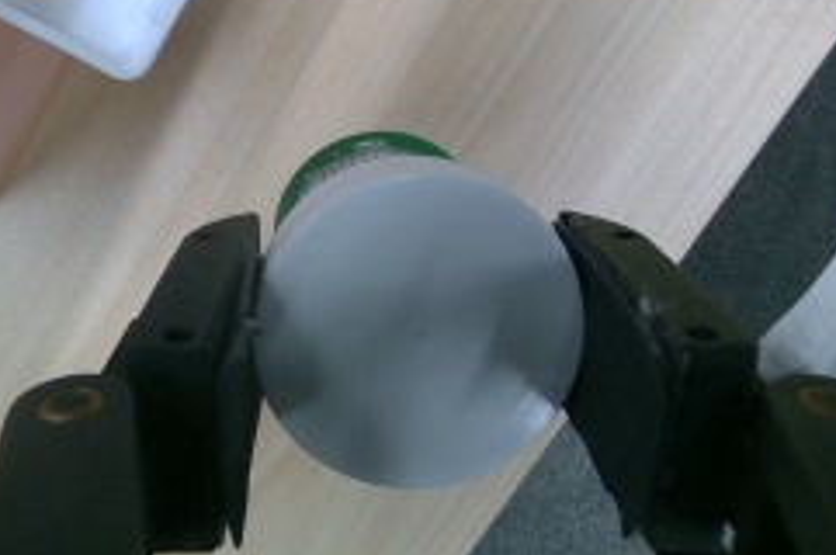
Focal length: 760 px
Could you tell me the width of the round container near <421, 293>? Give it in centimetres. Number only. 4.0
Could you estimate how far the round container near <421, 293> is from the camera? Give it in centimetres. Number only. 8.9
